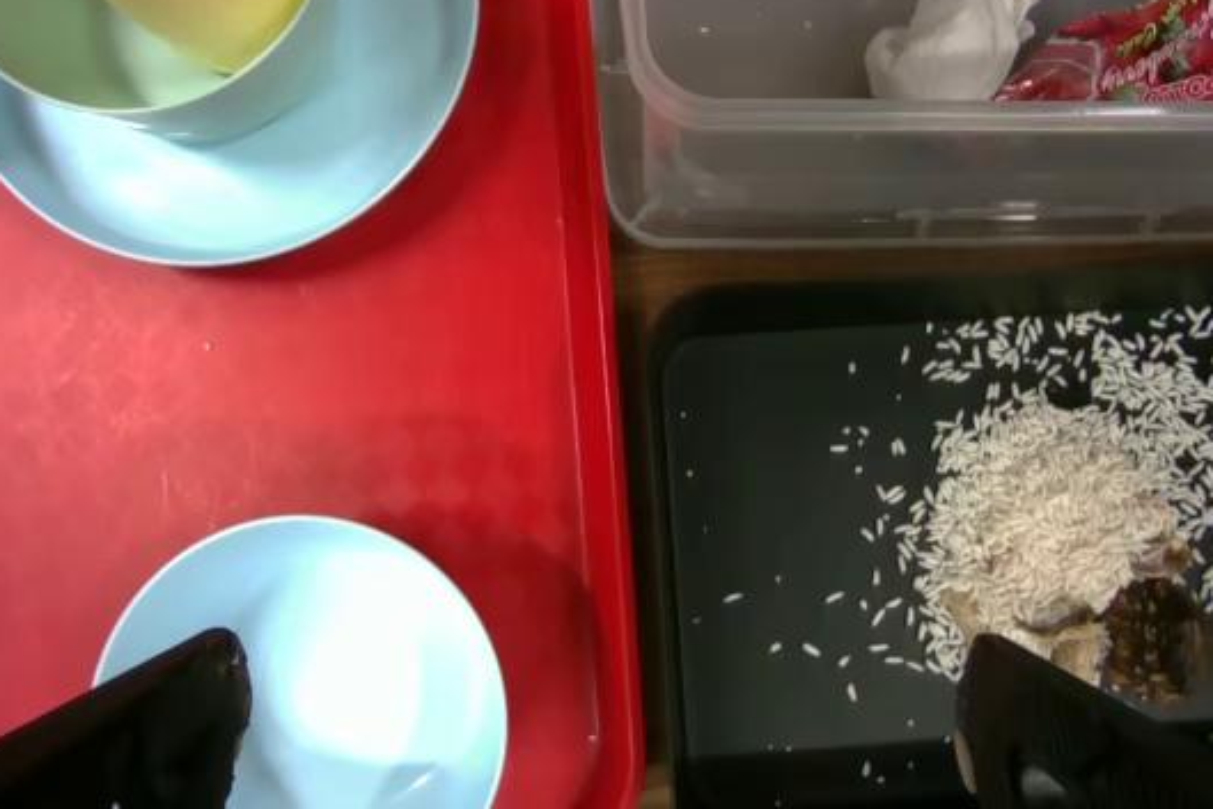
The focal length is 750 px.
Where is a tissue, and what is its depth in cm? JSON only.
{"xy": [950, 37], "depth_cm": 23.3}
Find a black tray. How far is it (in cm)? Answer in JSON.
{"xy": [796, 512], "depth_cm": 26.1}
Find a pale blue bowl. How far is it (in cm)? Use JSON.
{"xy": [106, 76], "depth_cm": 25.0}
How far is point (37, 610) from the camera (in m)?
0.26
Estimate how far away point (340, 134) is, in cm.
26.8
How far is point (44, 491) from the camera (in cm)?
25.9
